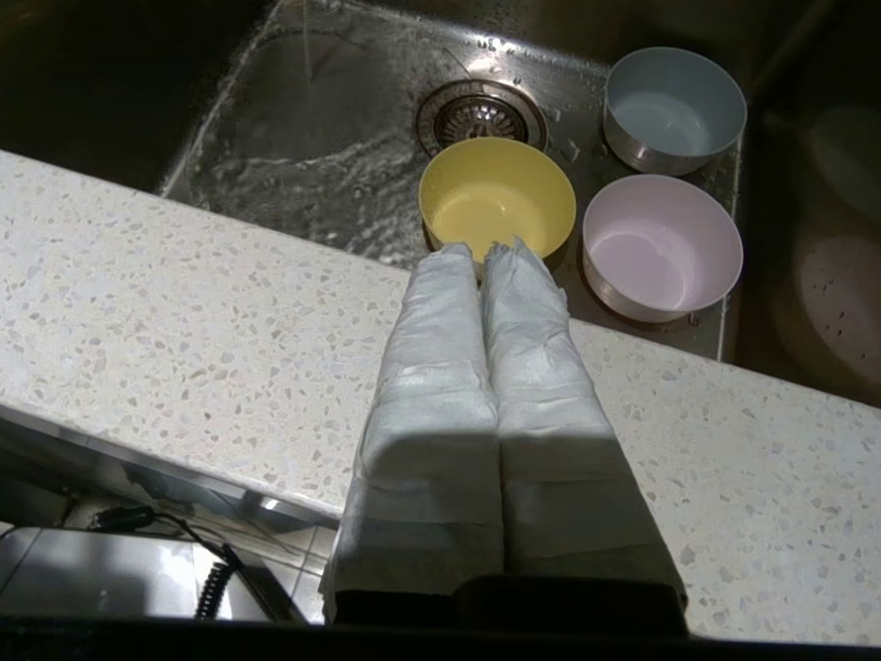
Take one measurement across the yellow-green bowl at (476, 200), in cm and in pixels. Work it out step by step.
Physical span ≈ 12.0 cm
Edges: (418, 203), (575, 195)
Span in pixels = sqrt((575 - 418)^2 + (203 - 195)^2) = 157 px
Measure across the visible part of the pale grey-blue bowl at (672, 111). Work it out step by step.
Physical span ≈ 11.5 cm
Edges: (603, 104), (745, 119)
Span in pixels = sqrt((745 - 603)^2 + (119 - 104)^2) = 143 px
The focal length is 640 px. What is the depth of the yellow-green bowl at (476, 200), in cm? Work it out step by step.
Depth = focal length * physical span / span in pixels = 640 * 12.0 / 157 = 48.9 cm
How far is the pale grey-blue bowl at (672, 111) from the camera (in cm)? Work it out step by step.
Depth = focal length * physical span / span in pixels = 640 * 11.5 / 143 = 51.5 cm
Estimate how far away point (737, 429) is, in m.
0.23
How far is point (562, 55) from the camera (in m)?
0.60
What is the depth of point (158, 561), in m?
0.78
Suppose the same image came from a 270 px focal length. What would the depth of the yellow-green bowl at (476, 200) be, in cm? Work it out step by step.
Depth = focal length * physical span / span in pixels = 270 * 12.0 / 157 = 20.6 cm
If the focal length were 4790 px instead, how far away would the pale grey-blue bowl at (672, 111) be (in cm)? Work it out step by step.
Depth = focal length * physical span / span in pixels = 4790 * 11.5 / 143 = 385.2 cm
